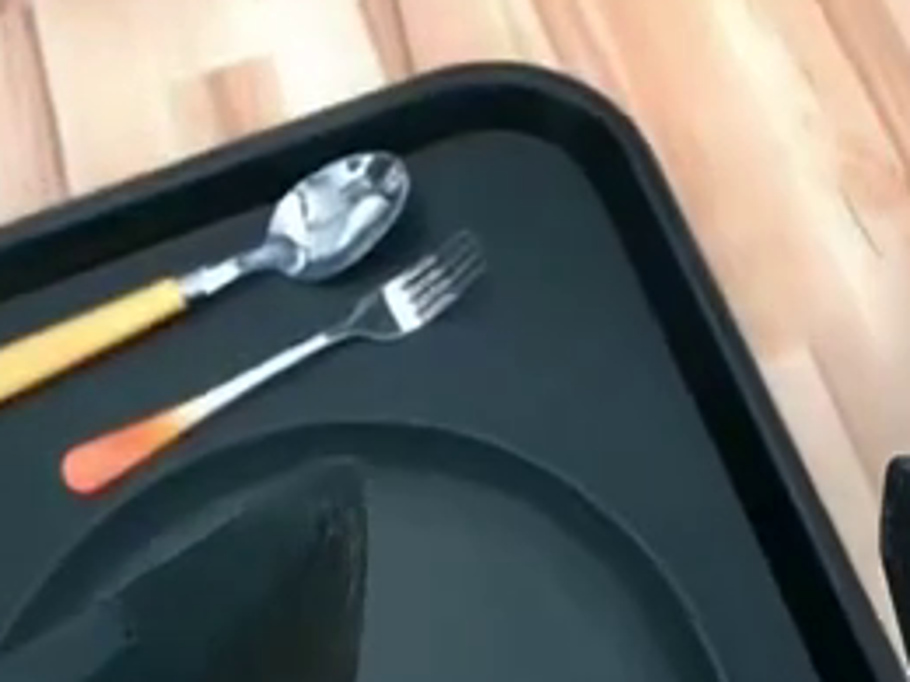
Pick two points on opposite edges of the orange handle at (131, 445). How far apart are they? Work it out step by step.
True size: about 4.8 cm
Edges: (64, 480), (183, 420)
Size in pixels = sqrt((183 - 64)^2 + (480 - 420)^2) = 133 px
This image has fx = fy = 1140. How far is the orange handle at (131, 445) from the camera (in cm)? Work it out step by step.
Distance from the camera = focal length * true size / size in pixels = 1140 * 4.8 / 133 = 41.1 cm
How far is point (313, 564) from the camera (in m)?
0.083
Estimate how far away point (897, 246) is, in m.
0.445
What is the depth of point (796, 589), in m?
0.392
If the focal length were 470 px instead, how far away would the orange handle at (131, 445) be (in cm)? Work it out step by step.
Distance from the camera = focal length * true size / size in pixels = 470 * 4.8 / 133 = 17.0 cm
